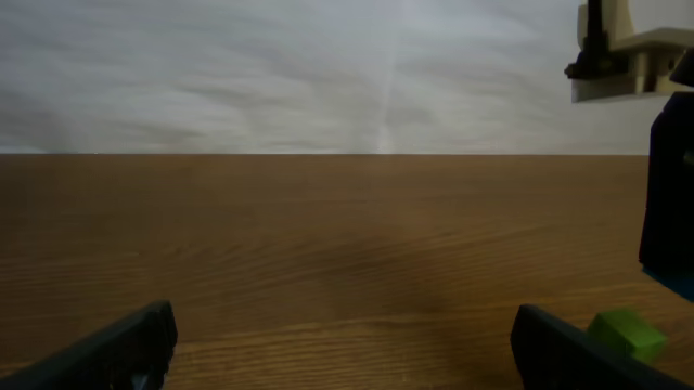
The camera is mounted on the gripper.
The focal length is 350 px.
In this wrist-cam shot, should you move up or down to point straight at the green cube?
(A) down
(B) up

(A)

Give me the side offset to the green cube, measured from the fingertips.
(A) right by 172 millimetres
(B) left by 172 millimetres

(A)

Is the gripper going to be short of the green cube even after moving 60 millimetres in the direction it points?
(A) No
(B) Yes

(B)

